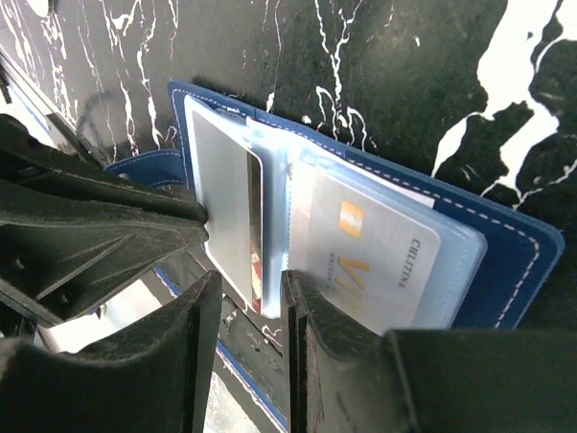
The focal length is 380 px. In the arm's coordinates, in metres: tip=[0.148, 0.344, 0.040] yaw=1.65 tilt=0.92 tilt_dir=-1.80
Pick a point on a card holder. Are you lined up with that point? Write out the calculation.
Card holder: at (524, 246)
Where the gripper would land if lowered straight down: (271, 264)
Error right in the image: about 0.075 m
Error up in the image: about 0.051 m
Image right, in the arm's axes = (cos(yaw), sin(yaw)) = (cos(1.65), sin(1.65)) = (-0.079, 0.997)
Image up, in the arm's axes = (-sin(yaw), cos(yaw)) = (-0.997, -0.079)
Move = error right * image right + error up * image up = 0.075 * (-0.079, 0.997) + 0.051 * (-0.997, -0.079) = (-0.057, 0.071) m
Target = tip + move = (0.148, 0.344) + (-0.057, 0.071) = (0.091, 0.415) m
Distance to move = sqrt((-0.057)^2 + 0.071^2) = 0.091 m
Lined up (within 0.02 m)? 0.091 >= 0.02, so no
